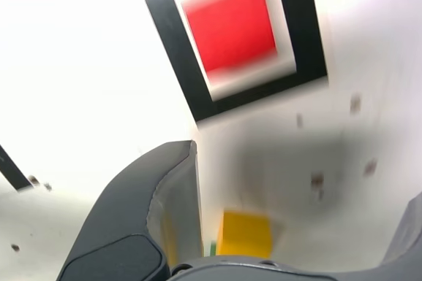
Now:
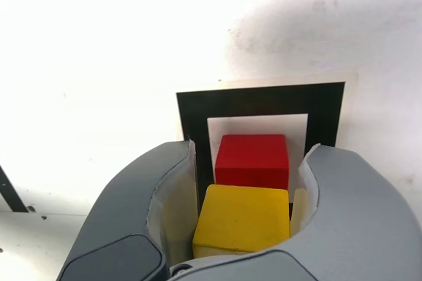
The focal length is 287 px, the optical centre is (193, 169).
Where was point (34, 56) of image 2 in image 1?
out of view
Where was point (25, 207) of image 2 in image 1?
[27, 180]
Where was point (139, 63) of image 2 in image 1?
out of view
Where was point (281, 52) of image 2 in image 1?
out of view
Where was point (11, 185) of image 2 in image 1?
[10, 158]
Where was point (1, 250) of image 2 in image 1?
[18, 248]
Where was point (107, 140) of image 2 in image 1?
[84, 60]
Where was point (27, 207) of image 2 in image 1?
[29, 179]
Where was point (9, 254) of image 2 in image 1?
[26, 250]
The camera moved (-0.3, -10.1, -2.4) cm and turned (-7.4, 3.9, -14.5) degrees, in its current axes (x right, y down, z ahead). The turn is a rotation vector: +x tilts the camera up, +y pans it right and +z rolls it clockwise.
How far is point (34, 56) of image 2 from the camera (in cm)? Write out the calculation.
Match in image 1: out of view, so can't triangulate
Estimated depth ≈ 18.4 cm
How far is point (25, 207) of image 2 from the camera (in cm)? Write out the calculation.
Match in image 1: (27, 180)
Lens distortion: small
Corrected for the turn = (27, 180) rotated by (7.4, -3.9, 14.5) degrees = (5, 96)
Parallax in y = 96 - 207 = -111 px
Pixels from centre = 96 - 169 = -73 px
Depth = (focal length * move down - pixels from centre * move ahead) / parallax = (287 * (-10.1) - (-73) * (-2.4)) / (-111) = (-2898.7 - 175.2) / (-111) = -3073.9 / (-111) = 27.7 cm
